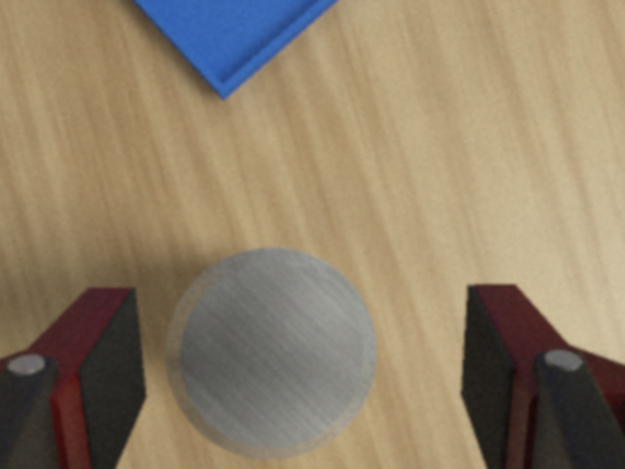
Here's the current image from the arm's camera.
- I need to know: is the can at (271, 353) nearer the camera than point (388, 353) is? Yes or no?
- Yes
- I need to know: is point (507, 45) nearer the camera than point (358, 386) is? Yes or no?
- No
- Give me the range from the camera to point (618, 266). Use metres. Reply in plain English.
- The distance between the camera and point (618, 266) comes out to 0.320 metres.
